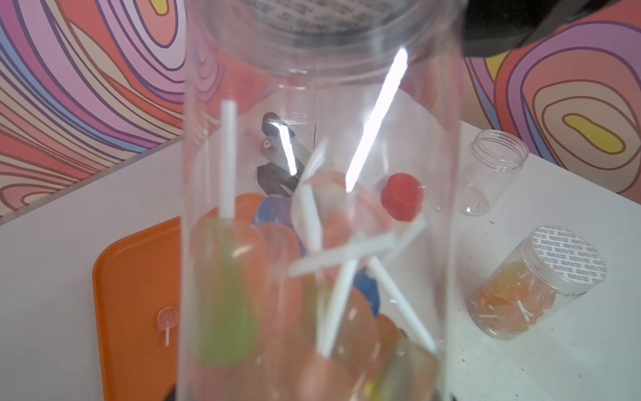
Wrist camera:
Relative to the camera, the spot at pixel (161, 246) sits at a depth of 359mm.
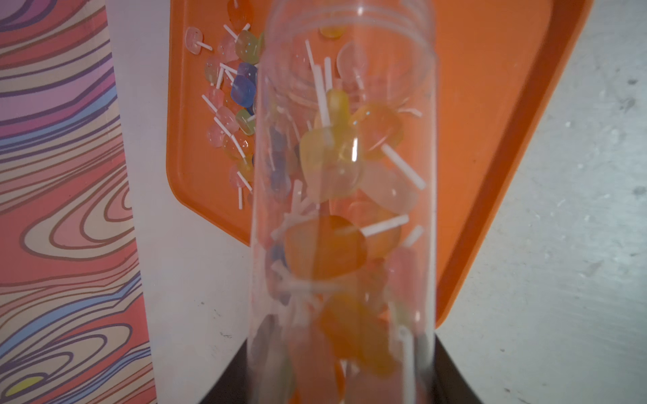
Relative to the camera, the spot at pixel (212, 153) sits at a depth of 235mm.
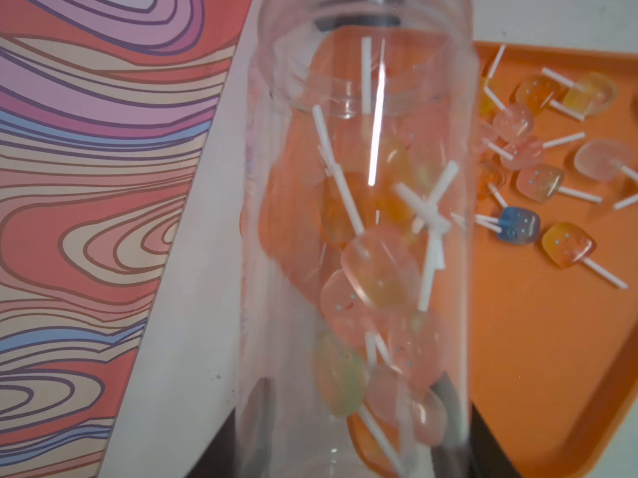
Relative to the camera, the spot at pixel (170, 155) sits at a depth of 417mm.
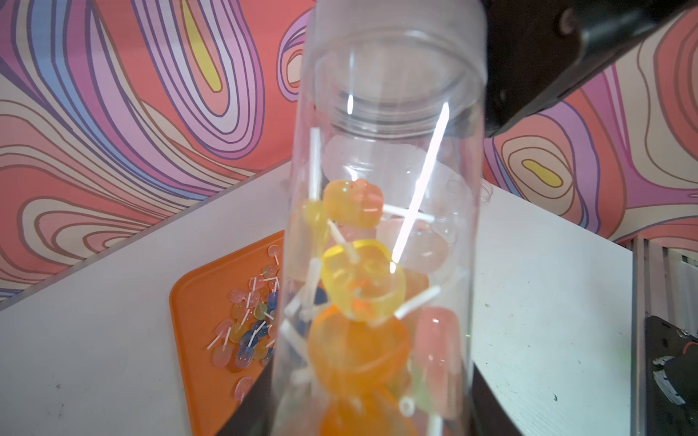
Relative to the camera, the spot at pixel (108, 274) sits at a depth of 390mm.
